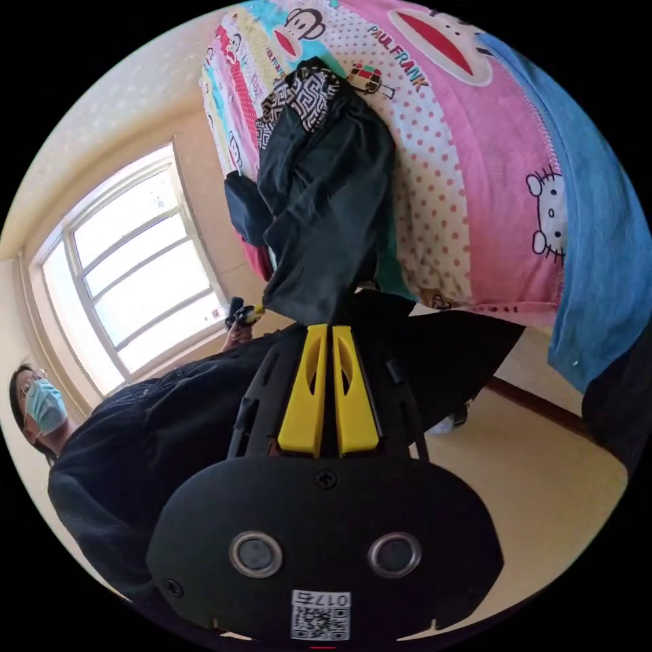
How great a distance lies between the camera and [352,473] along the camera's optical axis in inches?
1.78

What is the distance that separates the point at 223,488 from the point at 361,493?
4.0 centimetres

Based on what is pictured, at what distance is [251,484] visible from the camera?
41 millimetres

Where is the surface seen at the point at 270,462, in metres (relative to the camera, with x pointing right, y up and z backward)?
(-0.017, -0.039, -0.048)

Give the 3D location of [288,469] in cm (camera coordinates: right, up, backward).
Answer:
(-1.1, -4.0, -4.6)

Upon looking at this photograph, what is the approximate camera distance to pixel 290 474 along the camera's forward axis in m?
0.045

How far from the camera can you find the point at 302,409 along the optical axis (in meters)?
0.069

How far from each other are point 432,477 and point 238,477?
2.29 inches

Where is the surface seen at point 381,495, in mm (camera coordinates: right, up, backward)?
(15, -45, -40)

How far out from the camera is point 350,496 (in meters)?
0.040

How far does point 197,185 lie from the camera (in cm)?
104.3

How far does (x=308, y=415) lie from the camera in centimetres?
6.7

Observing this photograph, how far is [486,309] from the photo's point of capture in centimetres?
18.4

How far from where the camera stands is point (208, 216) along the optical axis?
1.207m

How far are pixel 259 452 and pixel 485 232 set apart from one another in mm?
241

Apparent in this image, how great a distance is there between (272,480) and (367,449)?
1.32 inches
